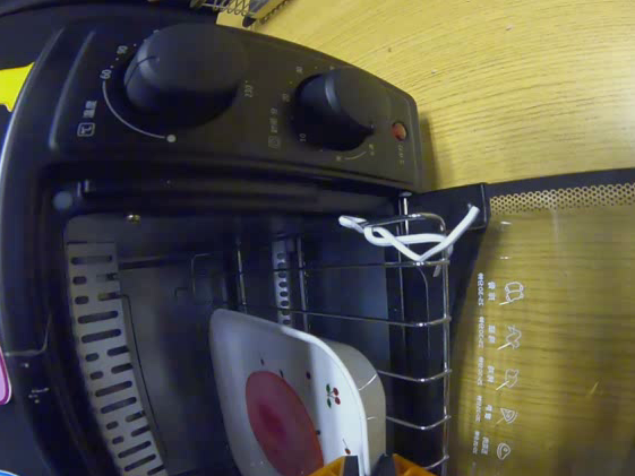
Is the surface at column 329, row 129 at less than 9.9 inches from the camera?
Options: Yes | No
Yes
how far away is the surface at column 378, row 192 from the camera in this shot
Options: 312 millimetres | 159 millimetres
159 millimetres
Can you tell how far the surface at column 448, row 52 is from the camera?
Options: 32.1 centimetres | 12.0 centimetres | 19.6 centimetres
19.6 centimetres
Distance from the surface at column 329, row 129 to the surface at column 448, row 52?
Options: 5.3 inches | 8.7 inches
5.3 inches
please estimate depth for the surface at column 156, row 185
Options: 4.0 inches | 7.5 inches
4.0 inches
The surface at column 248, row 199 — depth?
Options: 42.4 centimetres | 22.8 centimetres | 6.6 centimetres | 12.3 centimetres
12.3 centimetres
